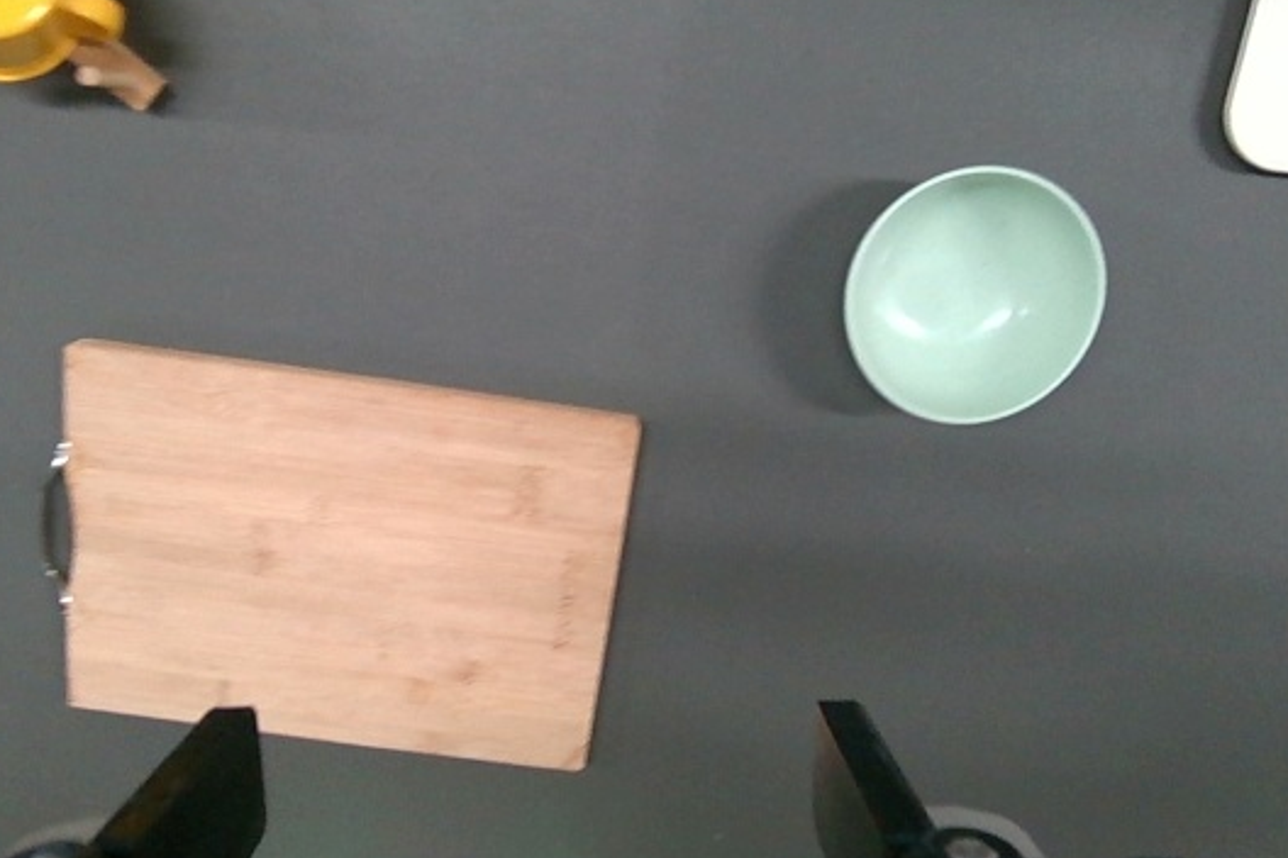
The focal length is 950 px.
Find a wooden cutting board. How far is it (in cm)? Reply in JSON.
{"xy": [374, 561], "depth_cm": 56.7}
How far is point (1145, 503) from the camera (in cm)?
57.3
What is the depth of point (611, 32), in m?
0.50
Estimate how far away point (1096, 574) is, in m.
0.58
